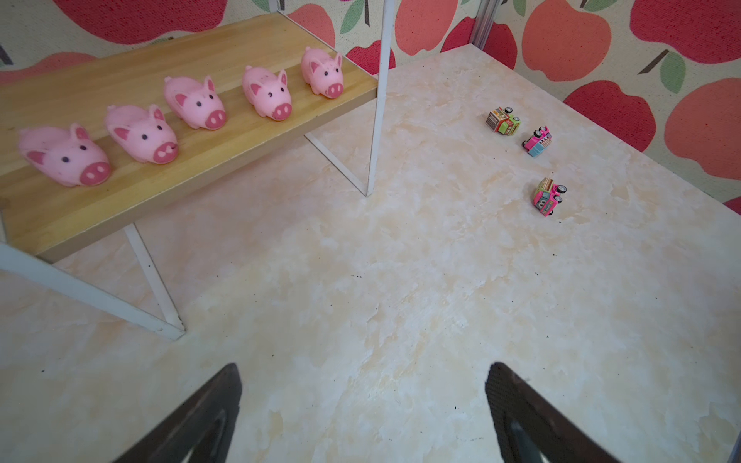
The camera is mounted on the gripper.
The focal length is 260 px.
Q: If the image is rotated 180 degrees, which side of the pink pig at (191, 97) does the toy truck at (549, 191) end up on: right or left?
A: Left.
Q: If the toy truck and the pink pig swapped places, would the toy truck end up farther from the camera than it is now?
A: No.
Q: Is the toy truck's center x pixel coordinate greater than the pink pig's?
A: Yes.
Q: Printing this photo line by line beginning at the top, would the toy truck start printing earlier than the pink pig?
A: No.
